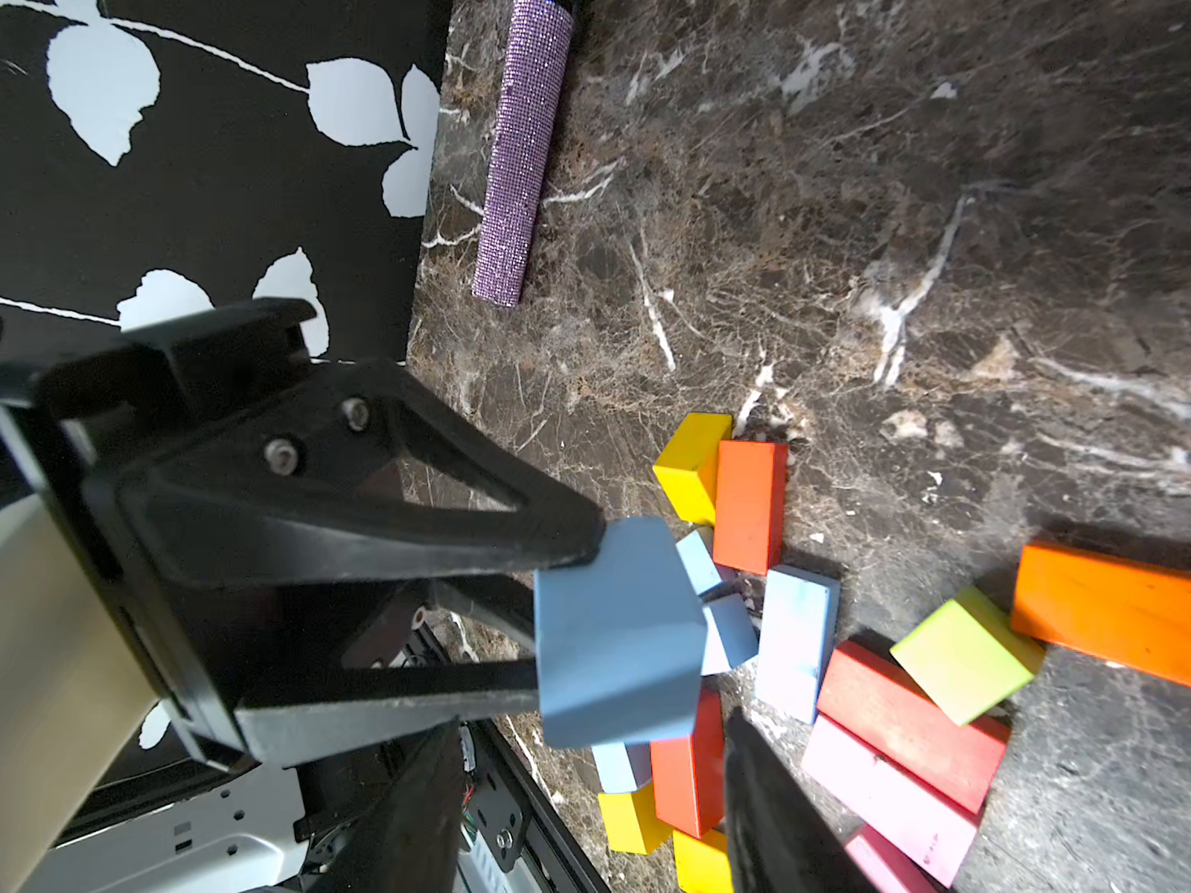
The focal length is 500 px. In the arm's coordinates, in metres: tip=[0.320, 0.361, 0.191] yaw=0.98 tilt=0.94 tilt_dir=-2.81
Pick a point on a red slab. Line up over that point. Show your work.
Red slab: pixel (871, 699)
Going straight down, the gripper lands at: (618, 730)
Error right in the picture ≈ -0.004 m
Error up in the picture ≈ -0.035 m, after correcting for the viewing angle (in raw pixels, the point is above the landing spot)
Picture right, in the arm's axes = (cos(yaw), sin(yaw)) = (cos(0.98), sin(0.98)) = (0.557, 0.830)
Picture up, in the arm's axes = (-sin(yaw), cos(yaw)) = (-0.830, 0.557)
Move = error right × picture right + error up × picture up = -0.004 × (0.557, 0.830) + (-0.035) × (-0.830, 0.557) = (0.027, -0.023) m
New position = tip + move = (0.320, 0.361) + (0.027, -0.023) = (0.347, 0.338) m
Distance to move = √(0.027² + (-0.023)²) = 0.035 m
Lined up to begin with (within 0.02 m)? 0.035 ≥ 0.02, so no
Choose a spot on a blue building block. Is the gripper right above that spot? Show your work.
Blue building block: pixel (618, 609)
Going straight down, the gripper lands at: (618, 730)
Error right in the picture ≈ 0.008 m
Error up in the picture ≈ 0.026 m
Picture right, in the arm's axes = (cos(yaw), sin(yaw)) = (cos(0.98), sin(0.98)) = (0.557, 0.830)
Picture up, in the arm's axes = (-sin(yaw), cos(yaw)) = (-0.830, 0.557)
Move = error right × picture right + error up × picture up = 0.008 × (0.557, 0.830) + 0.026 × (-0.830, 0.557) = (-0.017, 0.021) m
New position = tip + move = (0.320, 0.361) + (-0.017, 0.021) = (0.303, 0.382) m
Distance to move = √((-0.017)² + 0.021²) = 0.027 m
Lined up (within 0.02 m)? 0.027 ≥ 0.02, so no
